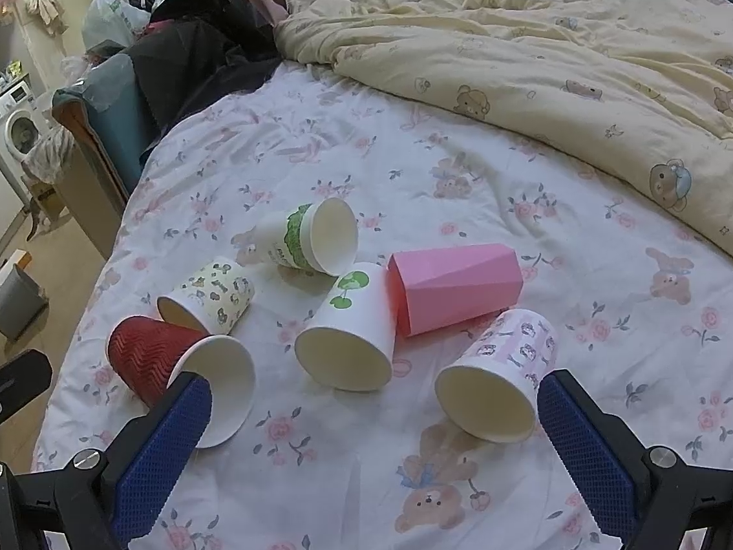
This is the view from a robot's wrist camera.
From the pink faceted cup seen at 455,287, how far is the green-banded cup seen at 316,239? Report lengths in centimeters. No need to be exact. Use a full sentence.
Going straight from the pink faceted cup seen at 455,287 to the green-banded cup seen at 316,239 covers 13 cm.
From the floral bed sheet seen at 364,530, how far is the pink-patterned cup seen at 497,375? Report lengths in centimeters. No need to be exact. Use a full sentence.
Going straight from the floral bed sheet seen at 364,530 to the pink-patterned cup seen at 497,375 covers 13 cm.
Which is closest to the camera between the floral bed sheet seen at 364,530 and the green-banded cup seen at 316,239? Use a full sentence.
In the depth comparison of the floral bed sheet seen at 364,530 and the green-banded cup seen at 316,239, the closer one is the floral bed sheet.
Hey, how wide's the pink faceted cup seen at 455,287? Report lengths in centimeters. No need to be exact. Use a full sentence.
The width of the pink faceted cup seen at 455,287 is 6 cm.
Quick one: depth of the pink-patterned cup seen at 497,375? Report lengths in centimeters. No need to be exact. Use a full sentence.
The pink-patterned cup seen at 497,375 sits 21 cm from the camera.
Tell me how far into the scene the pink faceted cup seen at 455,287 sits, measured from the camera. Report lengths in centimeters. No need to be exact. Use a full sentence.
Relative to the camera, the pink faceted cup seen at 455,287 sits at a depth of 29 cm.
